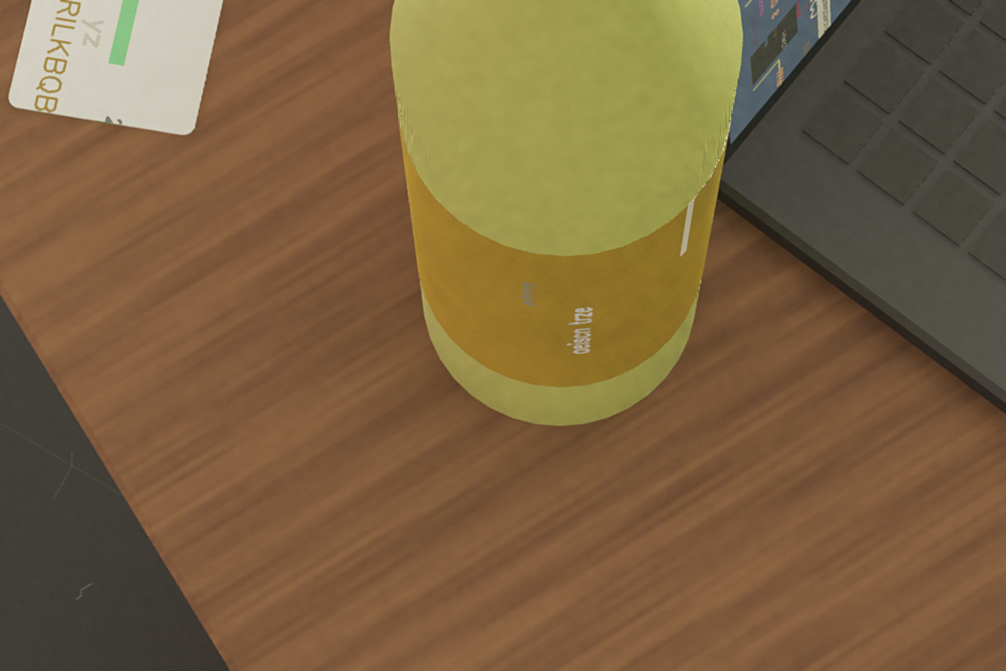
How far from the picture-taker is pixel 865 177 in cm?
78.4

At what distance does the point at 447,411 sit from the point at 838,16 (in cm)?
15.5

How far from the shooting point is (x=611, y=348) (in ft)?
2.339

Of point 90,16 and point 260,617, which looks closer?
point 260,617

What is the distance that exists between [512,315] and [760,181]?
0.126 meters

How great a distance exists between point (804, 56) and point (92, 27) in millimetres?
203

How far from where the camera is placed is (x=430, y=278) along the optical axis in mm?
714

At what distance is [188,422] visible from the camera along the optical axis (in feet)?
2.559

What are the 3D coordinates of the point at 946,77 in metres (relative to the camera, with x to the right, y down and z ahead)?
(0.124, -0.072, 0.793)

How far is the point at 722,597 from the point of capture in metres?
0.765

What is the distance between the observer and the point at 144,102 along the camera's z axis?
80.6 centimetres

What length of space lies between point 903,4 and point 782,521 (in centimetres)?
15.1

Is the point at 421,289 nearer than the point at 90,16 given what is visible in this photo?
Yes

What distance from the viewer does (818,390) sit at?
0.781 meters

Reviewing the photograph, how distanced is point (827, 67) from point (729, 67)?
196 mm

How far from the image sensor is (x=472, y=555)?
769 mm

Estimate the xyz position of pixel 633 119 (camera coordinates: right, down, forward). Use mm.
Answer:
(27, -44, 585)

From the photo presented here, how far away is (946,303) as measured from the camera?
0.774 m

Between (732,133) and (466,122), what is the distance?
0.196m

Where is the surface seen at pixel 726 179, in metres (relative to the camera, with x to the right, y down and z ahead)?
(0.062, -0.043, 0.785)

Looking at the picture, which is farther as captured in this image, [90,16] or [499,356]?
[90,16]
